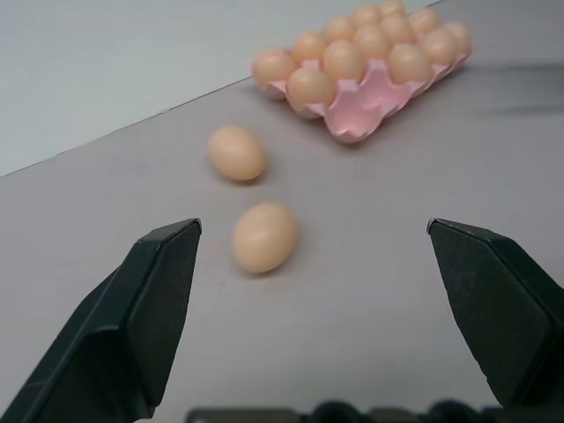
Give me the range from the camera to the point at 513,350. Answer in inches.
2.6
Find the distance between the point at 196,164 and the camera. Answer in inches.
11.3
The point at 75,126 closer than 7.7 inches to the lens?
nope
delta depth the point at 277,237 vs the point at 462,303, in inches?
4.9
